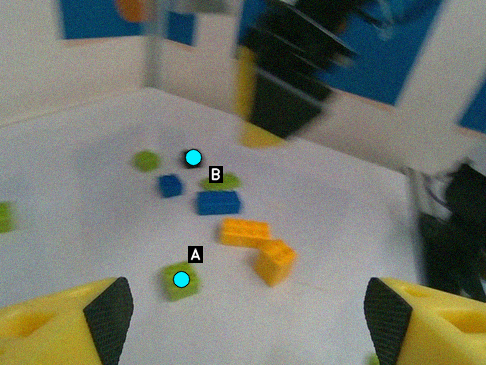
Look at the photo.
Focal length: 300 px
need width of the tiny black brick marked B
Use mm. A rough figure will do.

40 millimetres

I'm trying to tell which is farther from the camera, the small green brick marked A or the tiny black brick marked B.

the tiny black brick

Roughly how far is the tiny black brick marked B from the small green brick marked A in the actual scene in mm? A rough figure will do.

253 millimetres

